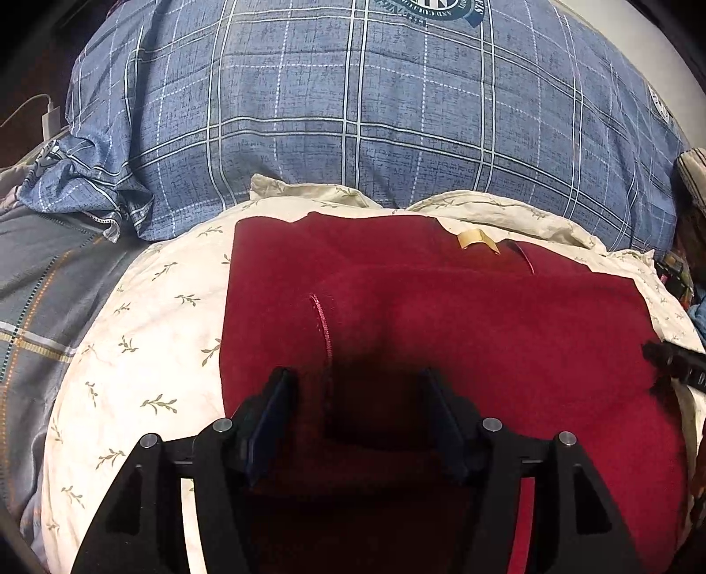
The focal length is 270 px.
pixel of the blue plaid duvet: (353,111)
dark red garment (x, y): (441,318)
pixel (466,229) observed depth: 24.9 centimeters.
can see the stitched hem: Y.
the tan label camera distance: 22.9 centimeters.
